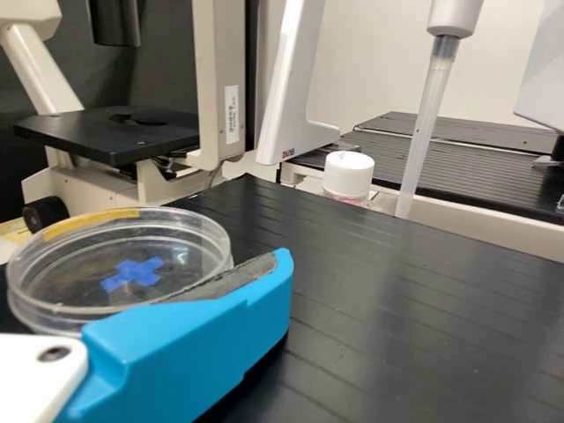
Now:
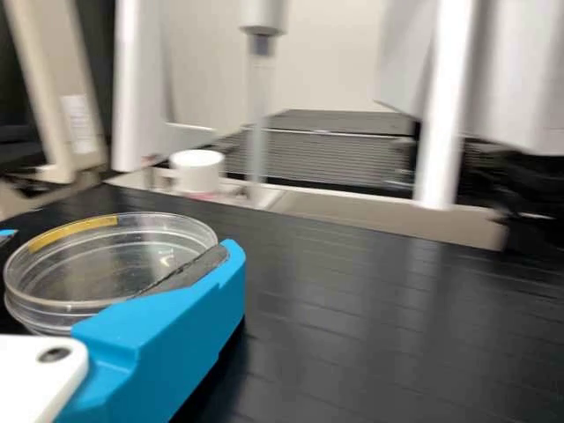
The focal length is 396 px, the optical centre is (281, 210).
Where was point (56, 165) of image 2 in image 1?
[207, 152]
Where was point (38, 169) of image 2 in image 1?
[188, 155]
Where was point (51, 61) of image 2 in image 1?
[219, 49]
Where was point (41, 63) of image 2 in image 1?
[211, 51]
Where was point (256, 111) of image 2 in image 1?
[423, 116]
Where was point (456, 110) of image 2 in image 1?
out of view
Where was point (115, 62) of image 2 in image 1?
[268, 54]
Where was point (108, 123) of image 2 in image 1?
[253, 115]
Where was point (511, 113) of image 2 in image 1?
out of view
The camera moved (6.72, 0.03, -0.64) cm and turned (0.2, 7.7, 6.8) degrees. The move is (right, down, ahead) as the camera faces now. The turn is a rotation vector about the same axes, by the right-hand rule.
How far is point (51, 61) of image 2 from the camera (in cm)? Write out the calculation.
Same point in image 1: (219, 49)
Lens distortion: small
Corrected for the turn = (219, 49) rotated by (-0.2, -7.7, -6.8) degrees = (144, 57)
Parallax in x = 144 − 51 = 93 px
Pixels from centre = 144 − 281 = -137 px
Depth = (focal length × move right − pixels from centre × move ahead) ÷ parallax = (396 × 6.72 − (-137) × (-0.64)) ÷ 93 = (2661.12 − 87.68) ÷ 93 = 2573.44 ÷ 93 = 27.7 cm
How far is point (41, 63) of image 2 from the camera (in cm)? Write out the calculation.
Same point in image 1: (211, 51)
Lens distortion: small
Corrected for the turn = (211, 51) rotated by (-0.2, -7.7, -6.8) degrees = (135, 60)
Parallax in x = 135 − 41 = 94 px
Pixels from centre = 135 − 281 = -146 px
Depth = (focal length × move right − pixels from centre × move ahead) ÷ parallax = (396 × 6.72 − (-146) × (-0.64)) ÷ 94 = (2661.12 − 93.44) ÷ 94 = 2567.68 ÷ 94 = 27.3 cm
